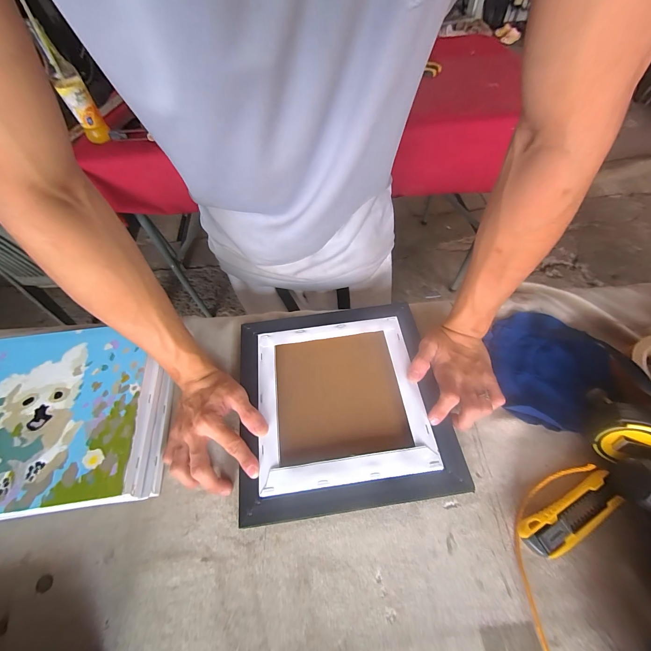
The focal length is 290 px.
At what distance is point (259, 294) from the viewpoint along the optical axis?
58.3cm

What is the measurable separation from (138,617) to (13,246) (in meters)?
1.06

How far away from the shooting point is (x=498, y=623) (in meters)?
0.26

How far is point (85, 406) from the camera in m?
0.33

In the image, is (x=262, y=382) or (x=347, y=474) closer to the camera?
(x=347, y=474)

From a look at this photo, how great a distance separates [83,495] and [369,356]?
0.34m

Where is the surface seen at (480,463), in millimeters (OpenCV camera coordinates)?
(177, 157, 337)

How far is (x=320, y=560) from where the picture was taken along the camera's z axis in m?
0.30

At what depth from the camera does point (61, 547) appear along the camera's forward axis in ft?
1.03

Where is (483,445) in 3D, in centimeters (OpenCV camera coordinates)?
(18.6, 14.1, 34.6)

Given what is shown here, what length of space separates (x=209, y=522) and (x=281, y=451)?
0.11 meters

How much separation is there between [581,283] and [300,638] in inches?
68.66

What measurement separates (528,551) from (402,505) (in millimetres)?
122

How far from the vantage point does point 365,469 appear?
0.32 m

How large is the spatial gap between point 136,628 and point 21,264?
110.3cm

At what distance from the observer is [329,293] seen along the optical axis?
53.8cm

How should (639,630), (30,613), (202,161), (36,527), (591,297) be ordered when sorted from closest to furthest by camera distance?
(202,161) < (639,630) < (30,613) < (36,527) < (591,297)

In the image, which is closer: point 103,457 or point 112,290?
point 112,290

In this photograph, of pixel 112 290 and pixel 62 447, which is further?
pixel 62 447

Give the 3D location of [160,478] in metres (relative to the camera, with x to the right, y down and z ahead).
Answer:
(-0.192, 0.178, 0.343)

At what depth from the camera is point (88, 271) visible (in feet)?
0.81

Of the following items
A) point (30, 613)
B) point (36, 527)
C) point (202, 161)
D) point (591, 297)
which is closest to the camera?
point (202, 161)

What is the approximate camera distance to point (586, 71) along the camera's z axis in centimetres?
16.8
